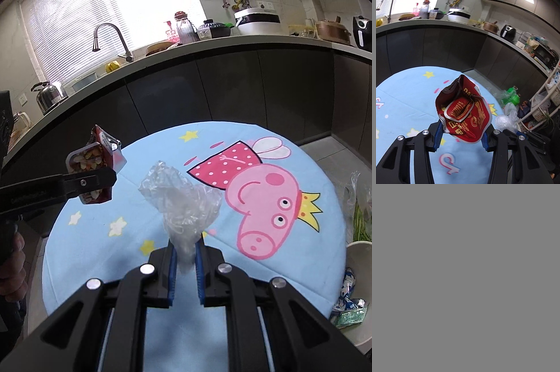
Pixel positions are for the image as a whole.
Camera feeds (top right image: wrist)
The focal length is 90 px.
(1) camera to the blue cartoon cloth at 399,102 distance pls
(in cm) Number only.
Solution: 22.2
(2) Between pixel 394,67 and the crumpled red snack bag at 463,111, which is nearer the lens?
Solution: crumpled red snack bag at 463,111
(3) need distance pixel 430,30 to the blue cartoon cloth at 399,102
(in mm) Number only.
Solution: 681
